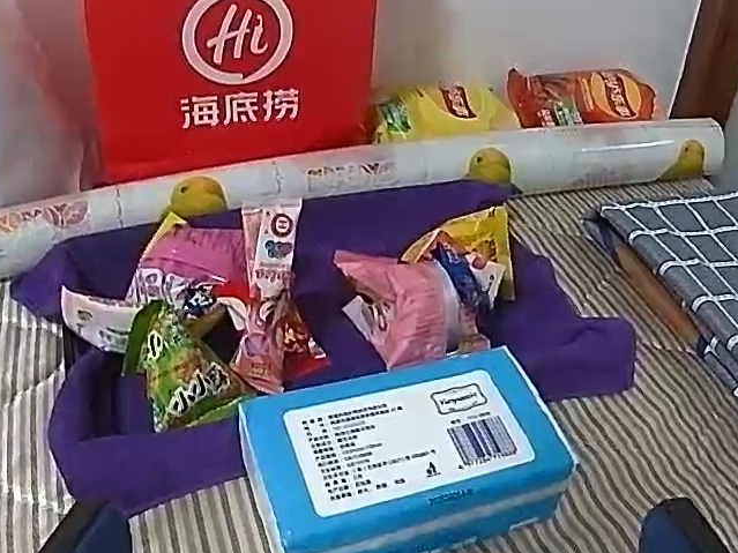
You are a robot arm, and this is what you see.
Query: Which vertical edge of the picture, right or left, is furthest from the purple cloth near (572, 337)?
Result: left
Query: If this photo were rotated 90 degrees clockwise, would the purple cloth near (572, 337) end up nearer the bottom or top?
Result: bottom
